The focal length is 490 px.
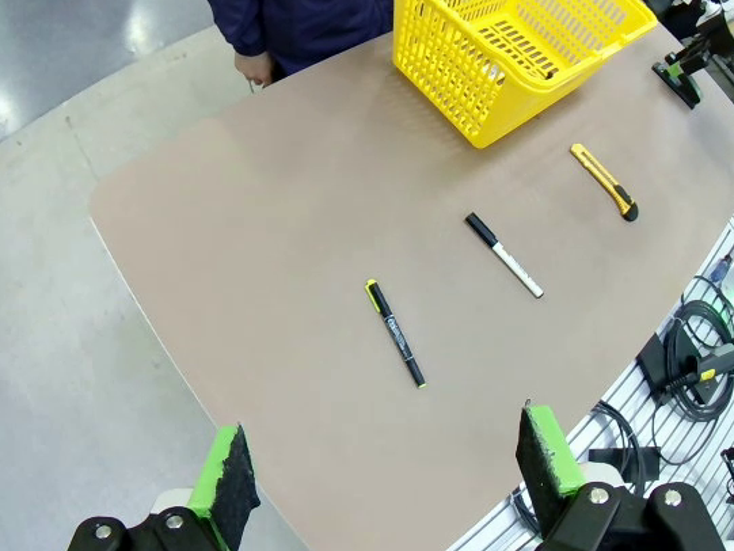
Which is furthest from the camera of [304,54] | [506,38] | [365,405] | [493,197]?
[304,54]

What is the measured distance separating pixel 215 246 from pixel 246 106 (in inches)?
8.01

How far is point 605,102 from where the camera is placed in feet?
2.436

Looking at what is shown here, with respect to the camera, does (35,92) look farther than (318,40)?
Yes

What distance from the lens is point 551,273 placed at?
2.002ft

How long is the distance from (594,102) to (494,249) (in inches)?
14.55

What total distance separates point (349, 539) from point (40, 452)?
1.195m

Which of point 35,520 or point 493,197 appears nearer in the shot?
point 493,197

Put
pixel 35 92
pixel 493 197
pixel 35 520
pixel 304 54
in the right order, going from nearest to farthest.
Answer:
pixel 493 197 < pixel 304 54 < pixel 35 520 < pixel 35 92

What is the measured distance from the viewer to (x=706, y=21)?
0.652m

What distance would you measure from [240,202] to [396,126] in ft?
0.767

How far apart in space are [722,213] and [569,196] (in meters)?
0.361

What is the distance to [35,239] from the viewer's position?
4.458 feet

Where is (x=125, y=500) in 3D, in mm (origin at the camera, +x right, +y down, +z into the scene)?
(-679, 638, 1173)

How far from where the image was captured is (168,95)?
1.630 meters

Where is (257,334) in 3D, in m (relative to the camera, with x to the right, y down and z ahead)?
(-0.120, 0.064, 0.524)

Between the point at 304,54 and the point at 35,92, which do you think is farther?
the point at 35,92

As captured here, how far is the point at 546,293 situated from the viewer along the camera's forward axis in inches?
23.60

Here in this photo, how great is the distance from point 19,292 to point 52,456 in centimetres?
53.1

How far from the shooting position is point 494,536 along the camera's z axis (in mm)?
619

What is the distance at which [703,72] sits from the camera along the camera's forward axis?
86.6 cm

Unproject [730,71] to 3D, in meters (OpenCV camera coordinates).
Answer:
(2.351, -1.307, 2.341)

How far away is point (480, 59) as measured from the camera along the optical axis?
52.4cm
